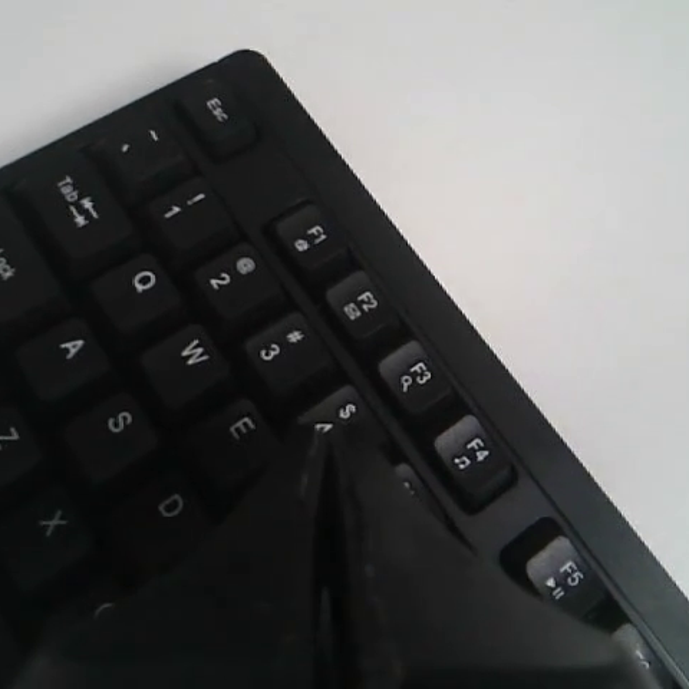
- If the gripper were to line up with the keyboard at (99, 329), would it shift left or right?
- The keyboard at (99, 329)? left.
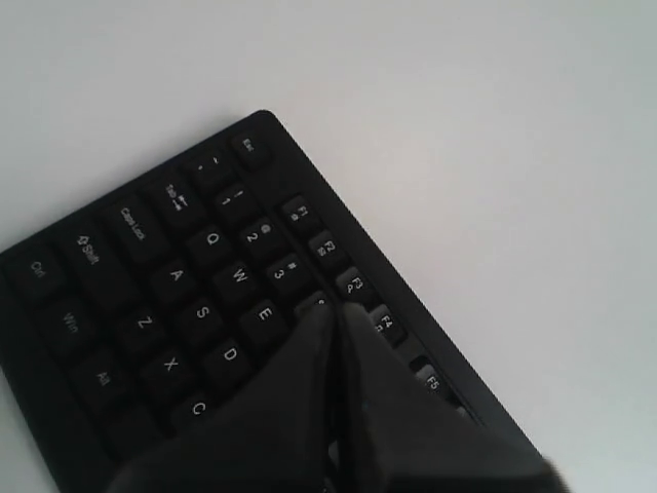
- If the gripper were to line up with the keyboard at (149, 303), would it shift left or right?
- The keyboard at (149, 303)? left.
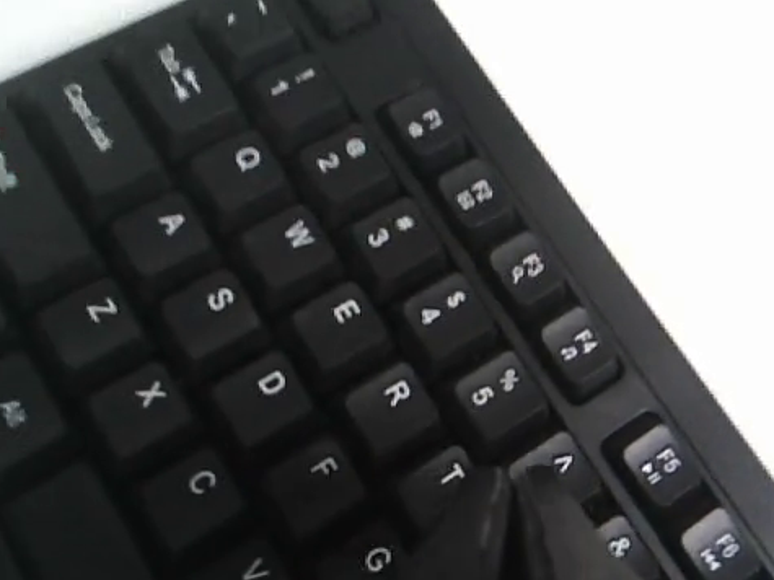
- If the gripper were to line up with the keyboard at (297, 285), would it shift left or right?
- The keyboard at (297, 285)? left.
